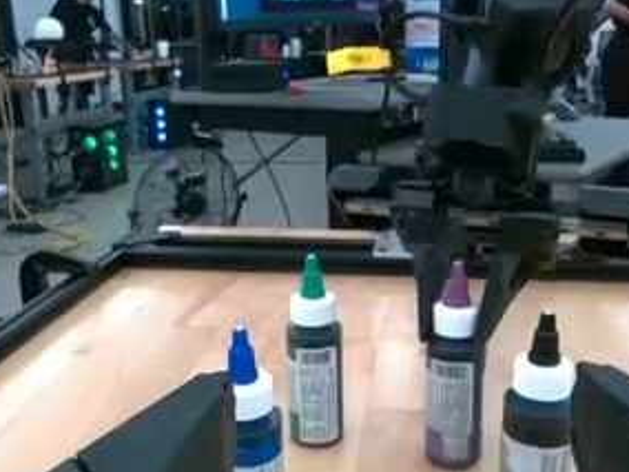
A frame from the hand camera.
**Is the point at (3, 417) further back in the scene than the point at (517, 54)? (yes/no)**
Yes

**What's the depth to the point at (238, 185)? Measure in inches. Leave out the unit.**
138.3

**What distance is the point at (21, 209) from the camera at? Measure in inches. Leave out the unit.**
157.3

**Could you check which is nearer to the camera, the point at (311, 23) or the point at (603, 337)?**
point at (603, 337)

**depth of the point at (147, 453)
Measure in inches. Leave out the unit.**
3.0

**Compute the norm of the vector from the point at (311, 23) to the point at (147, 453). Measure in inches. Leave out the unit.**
59.3

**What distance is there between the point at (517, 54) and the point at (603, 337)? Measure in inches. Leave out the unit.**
11.8

